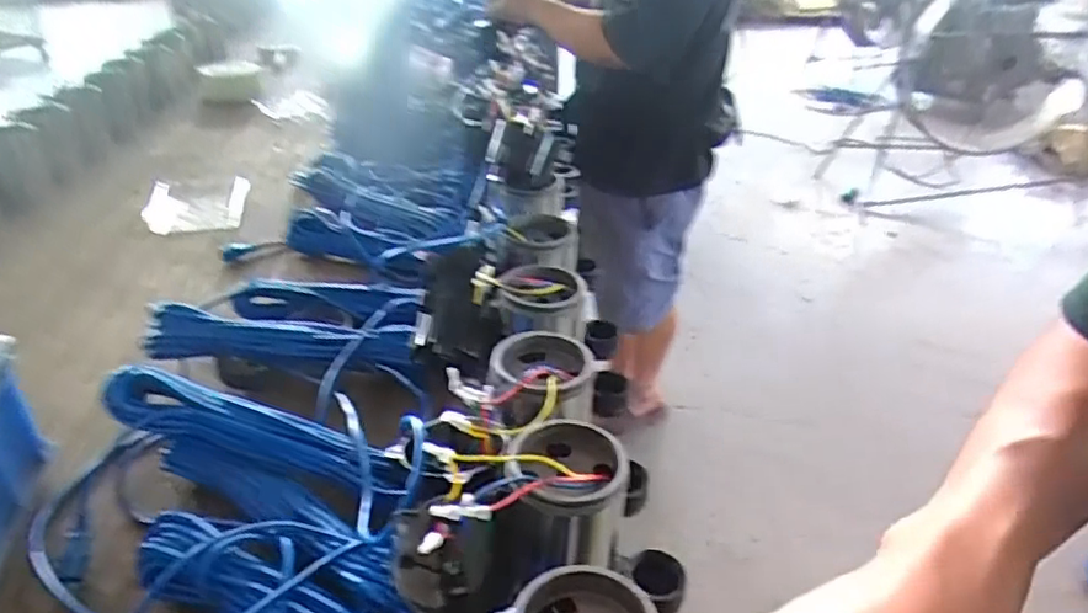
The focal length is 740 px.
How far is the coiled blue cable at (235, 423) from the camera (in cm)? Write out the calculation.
Edges: (104, 383), (403, 482)
Physical size ≈ 32.0 cm
Size in the image = √((403 - 104)² + (482 - 383)²) = 315 px
Distance from the camera = focal length × physical size / size in the image = 740 × 32.0 / 315 = 75.2 cm
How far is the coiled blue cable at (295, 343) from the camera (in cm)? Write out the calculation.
Edges: (147, 330), (411, 347)
Physical size ≈ 32.1 cm
Size in the image = √((411 - 147)² + (347 - 330)²) = 265 px
Distance from the camera = focal length × physical size / size in the image = 740 × 32.1 / 265 = 89.6 cm
